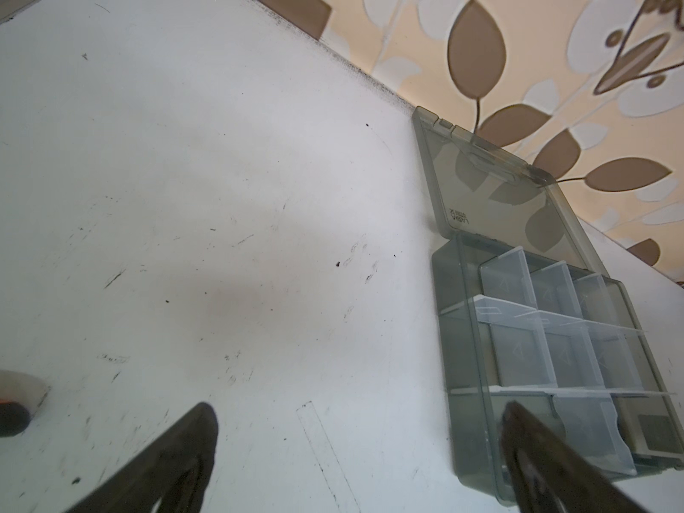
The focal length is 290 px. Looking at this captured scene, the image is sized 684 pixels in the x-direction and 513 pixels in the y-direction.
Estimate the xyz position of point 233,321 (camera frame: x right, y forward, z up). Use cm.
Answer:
(-7.5, 20.5, -4.3)

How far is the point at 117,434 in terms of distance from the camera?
6.39 inches

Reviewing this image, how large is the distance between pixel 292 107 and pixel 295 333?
21.9 cm

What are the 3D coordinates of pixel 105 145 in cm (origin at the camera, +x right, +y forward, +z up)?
(-16.9, 21.7, 7.5)

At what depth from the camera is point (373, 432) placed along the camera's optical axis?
21.2 centimetres

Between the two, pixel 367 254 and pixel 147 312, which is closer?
pixel 147 312

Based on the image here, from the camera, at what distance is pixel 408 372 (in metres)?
0.24

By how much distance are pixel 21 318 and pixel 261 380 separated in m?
0.13

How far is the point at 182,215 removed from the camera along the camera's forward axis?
0.22 m

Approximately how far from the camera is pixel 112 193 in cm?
20.7

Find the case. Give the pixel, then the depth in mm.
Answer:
(462, 355), 236 mm

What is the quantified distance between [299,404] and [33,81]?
28.2 cm

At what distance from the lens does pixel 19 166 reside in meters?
0.19

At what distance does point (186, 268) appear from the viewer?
0.21 metres

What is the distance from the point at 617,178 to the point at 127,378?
684 mm

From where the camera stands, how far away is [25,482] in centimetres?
14.5

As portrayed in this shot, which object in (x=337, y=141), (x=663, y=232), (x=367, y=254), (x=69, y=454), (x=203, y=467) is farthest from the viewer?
(x=663, y=232)

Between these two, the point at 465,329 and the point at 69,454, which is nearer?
the point at 69,454
